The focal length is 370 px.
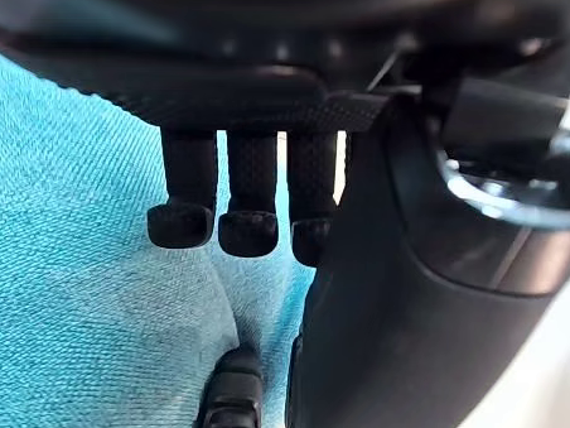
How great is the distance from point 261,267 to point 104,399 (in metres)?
0.070

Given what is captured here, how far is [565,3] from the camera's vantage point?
4.6 cm

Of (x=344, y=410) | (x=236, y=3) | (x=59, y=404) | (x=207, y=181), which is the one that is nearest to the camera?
(x=236, y=3)

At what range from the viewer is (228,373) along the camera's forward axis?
0.126m

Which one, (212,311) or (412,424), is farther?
(212,311)

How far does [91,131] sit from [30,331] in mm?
78

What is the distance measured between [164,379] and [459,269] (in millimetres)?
97

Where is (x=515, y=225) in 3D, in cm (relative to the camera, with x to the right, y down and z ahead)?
(2.8, 0.1, 4.5)

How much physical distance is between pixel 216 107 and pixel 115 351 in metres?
0.079

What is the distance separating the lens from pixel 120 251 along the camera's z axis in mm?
124

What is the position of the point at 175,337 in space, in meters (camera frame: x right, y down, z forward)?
(-0.035, 0.040, 0.120)

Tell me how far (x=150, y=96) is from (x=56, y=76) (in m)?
0.014

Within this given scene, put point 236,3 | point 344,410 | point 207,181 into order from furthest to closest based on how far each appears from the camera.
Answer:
point 207,181
point 344,410
point 236,3

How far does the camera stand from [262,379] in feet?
0.442

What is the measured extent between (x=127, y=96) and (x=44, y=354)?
0.076m

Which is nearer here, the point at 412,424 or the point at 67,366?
the point at 412,424

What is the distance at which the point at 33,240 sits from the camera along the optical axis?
0.113m

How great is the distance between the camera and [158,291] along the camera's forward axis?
124 mm

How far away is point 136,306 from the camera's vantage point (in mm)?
117

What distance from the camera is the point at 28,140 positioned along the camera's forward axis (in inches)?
5.20

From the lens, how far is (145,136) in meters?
0.155

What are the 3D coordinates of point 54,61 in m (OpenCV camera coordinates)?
(-0.033, -0.022, 0.054)
